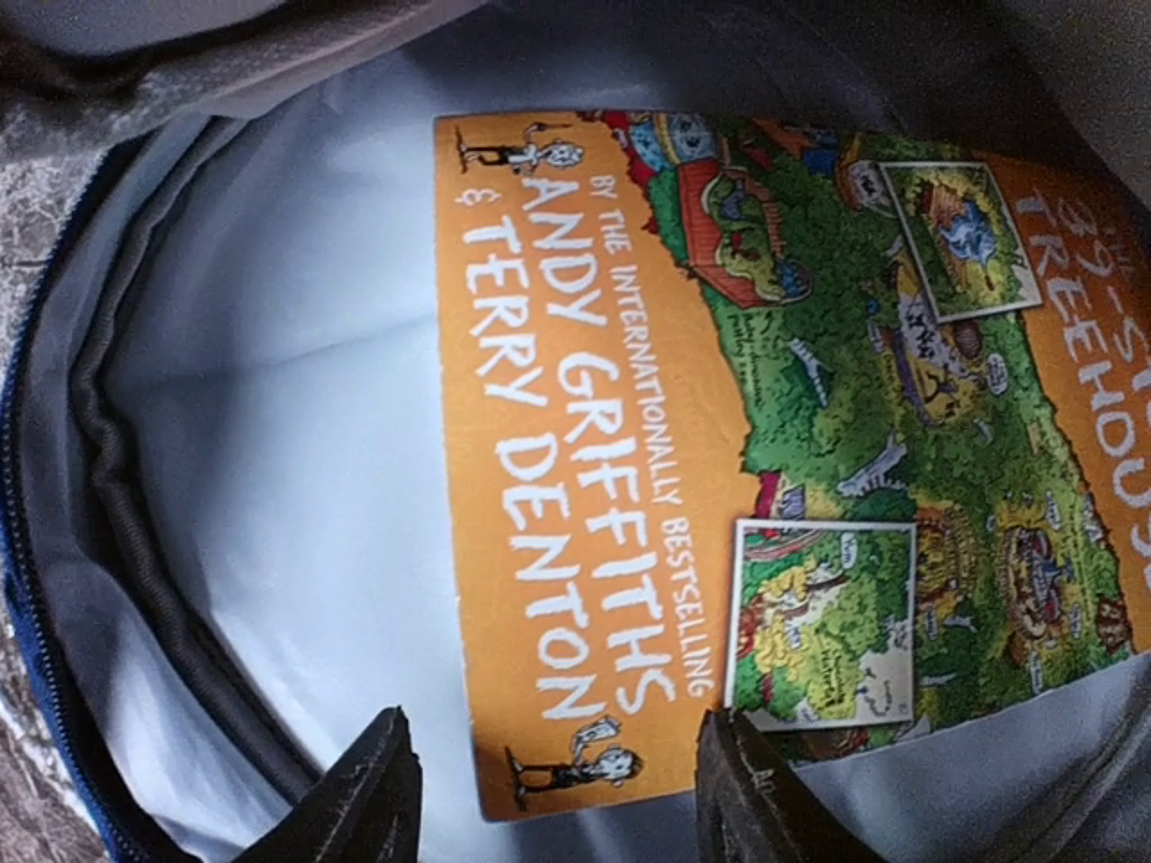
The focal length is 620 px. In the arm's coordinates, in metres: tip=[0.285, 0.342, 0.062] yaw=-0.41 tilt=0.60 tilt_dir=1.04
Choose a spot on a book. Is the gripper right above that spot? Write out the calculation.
Book: at (797, 421)
Where the gripper would land: (561, 745)
Gap right in the picture ~ 0.043 m
Gap up in the picture ~ 0.055 m
Picture right, in the arm's axes = (cos(yaw), sin(yaw)) = (cos(-0.41), sin(-0.41)) = (0.917, -0.399)
Picture up, in the arm's axes = (-sin(yaw), cos(yaw)) = (0.399, 0.917)
Move = gap right * picture right + gap up * picture up = 0.043 * (0.917, -0.399) + 0.055 * (0.399, 0.917) = (0.061, 0.033) m
Goal = tip + move = (0.285, 0.342) + (0.061, 0.033) = (0.346, 0.375) m
Distance to move = sqrt(0.061**2 + 0.033**2) = 0.069 m
Lined up (within 0.02 m)? 0.069 >= 0.02, so no
